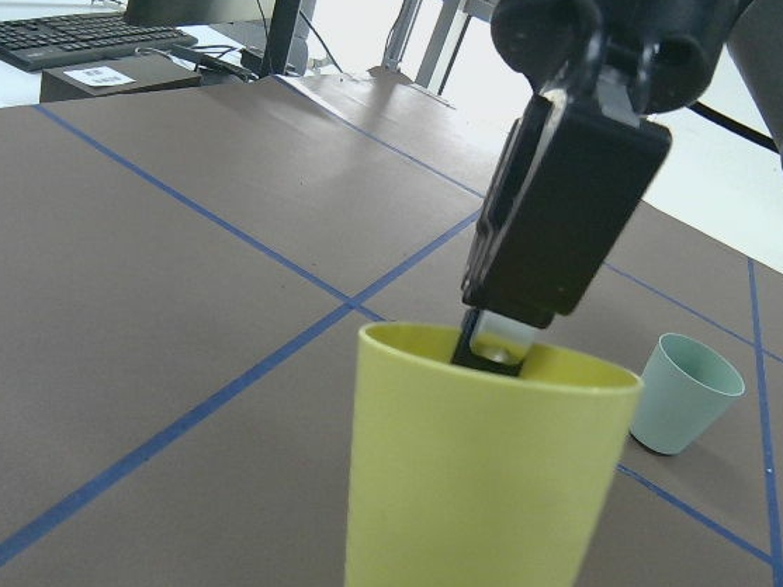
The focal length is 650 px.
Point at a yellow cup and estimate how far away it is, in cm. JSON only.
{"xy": [484, 469], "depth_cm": 15.0}
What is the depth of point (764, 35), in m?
0.246
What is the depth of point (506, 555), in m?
0.155
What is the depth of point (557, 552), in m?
0.160
